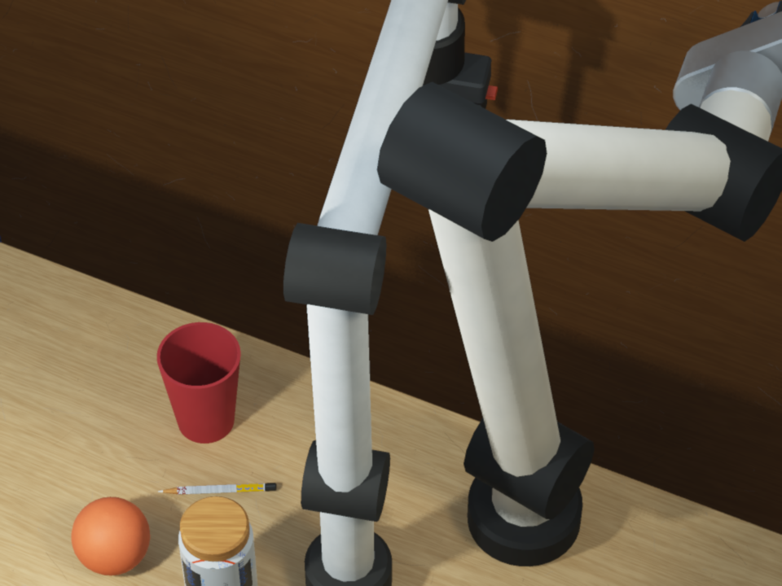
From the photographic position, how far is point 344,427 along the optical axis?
5.499 feet

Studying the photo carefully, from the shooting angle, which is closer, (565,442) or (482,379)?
(482,379)

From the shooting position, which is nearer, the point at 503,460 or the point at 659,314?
the point at 503,460

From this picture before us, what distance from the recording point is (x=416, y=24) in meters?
1.71

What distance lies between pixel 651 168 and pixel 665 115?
0.53 metres

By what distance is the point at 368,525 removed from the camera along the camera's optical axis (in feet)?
5.93

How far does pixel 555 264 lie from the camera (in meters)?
2.30

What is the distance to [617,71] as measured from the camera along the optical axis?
2.05 metres

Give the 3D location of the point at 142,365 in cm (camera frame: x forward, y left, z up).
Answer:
(204.4, 22.9, -6.6)

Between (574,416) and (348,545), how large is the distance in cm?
70.8

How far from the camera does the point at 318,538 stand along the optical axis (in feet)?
6.18

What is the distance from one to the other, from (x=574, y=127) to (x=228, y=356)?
55.8 cm

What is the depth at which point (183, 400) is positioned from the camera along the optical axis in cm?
192.8

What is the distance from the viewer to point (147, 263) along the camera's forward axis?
2630mm

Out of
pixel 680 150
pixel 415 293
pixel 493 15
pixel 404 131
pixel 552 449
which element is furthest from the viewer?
pixel 415 293

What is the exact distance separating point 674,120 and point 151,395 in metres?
0.61

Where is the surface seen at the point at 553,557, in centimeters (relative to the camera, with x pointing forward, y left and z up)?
(190.1, -13.9, -22.7)
